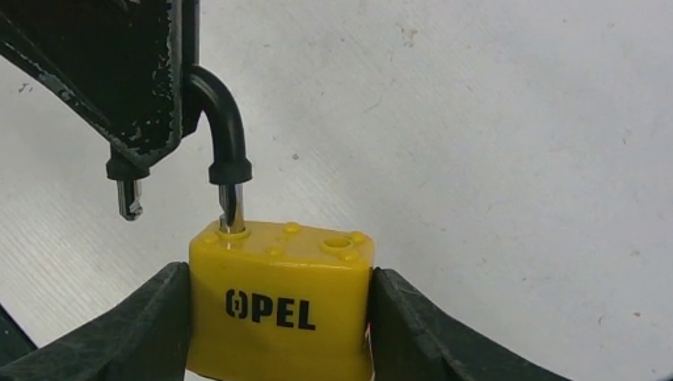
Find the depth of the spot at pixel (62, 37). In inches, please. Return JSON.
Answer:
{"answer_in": 4.4}
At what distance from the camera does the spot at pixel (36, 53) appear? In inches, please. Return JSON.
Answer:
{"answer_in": 4.4}
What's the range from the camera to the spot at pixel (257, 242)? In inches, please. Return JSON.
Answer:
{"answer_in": 5.3}
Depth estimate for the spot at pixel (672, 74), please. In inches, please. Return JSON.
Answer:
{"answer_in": 18.6}
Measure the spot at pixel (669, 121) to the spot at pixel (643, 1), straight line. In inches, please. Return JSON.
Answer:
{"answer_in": 3.9}
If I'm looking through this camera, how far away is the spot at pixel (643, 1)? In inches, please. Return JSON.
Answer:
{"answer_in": 18.7}
